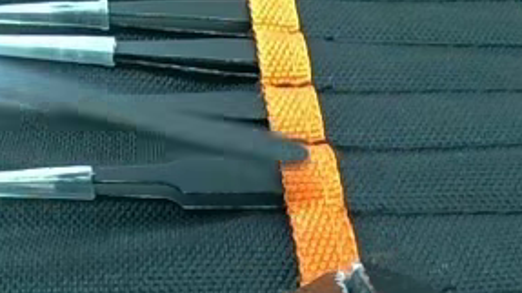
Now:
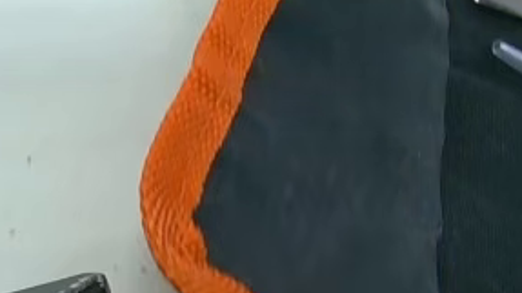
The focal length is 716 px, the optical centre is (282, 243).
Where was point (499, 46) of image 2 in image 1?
out of view
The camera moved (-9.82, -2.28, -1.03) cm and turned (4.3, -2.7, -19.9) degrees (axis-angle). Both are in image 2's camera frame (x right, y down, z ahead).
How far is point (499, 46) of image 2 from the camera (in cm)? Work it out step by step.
Match in image 1: out of view, so can't triangulate
Depth: about 17.1 cm
